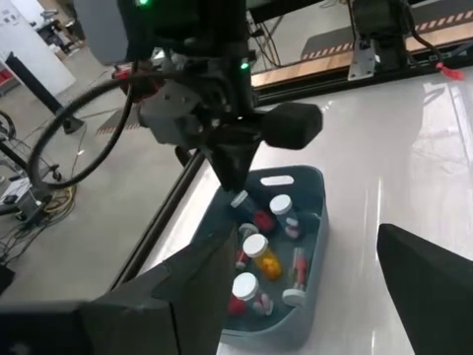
Q: For the medicine bottles at (x=254, y=247), what's the left/right correction for the gripper, in mm?
A: left by 38
Q: Give me the depth of the medicine bottles at (x=254, y=247). [mm] Digits only.
A: 346
Q: As viewed from the wrist camera, by how much is the medicine bottles at (x=254, y=247) above or below the gripper's line, in mm?
A: down by 130
